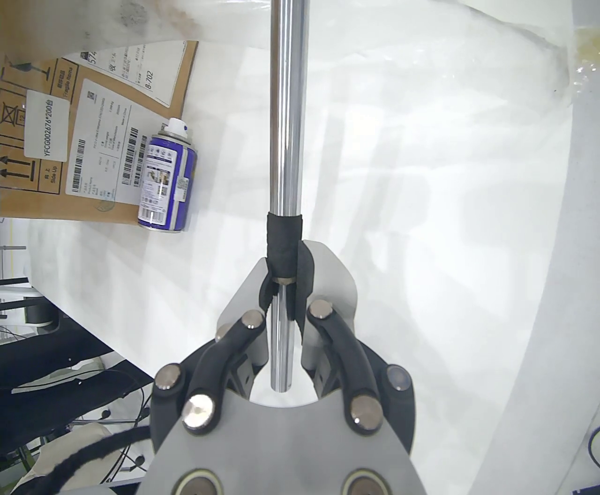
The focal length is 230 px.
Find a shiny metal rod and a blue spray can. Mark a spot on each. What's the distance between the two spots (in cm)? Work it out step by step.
Shiny metal rod: pixel (287, 107), depth ~ 8.8 cm
Blue spray can: pixel (168, 183), depth ~ 23.5 cm
Gap in the image plane ~ 13.1 cm
Depth gap = 23.5 - 8.8 = 14.7 cm
Total distance = sqrt(gap in the image plane**2 + depth gap**2) = sqrt(13.1**2 + 14.7**2) = 19.7 cm
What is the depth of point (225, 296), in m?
0.247
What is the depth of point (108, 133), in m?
0.211
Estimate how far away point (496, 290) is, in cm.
14.0
